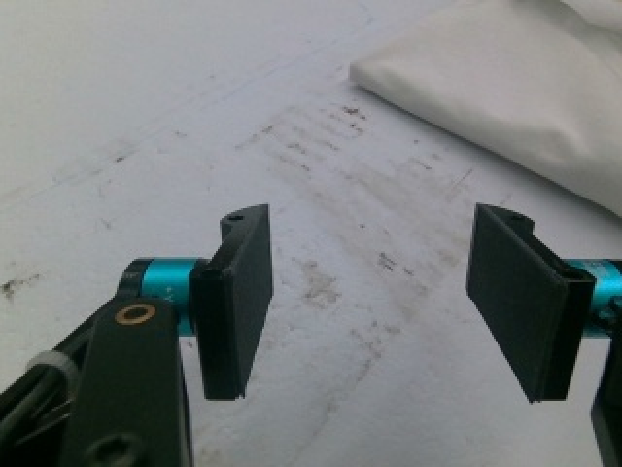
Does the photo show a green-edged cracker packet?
No
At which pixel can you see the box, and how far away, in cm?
I don't see the box anywhere in the frame.
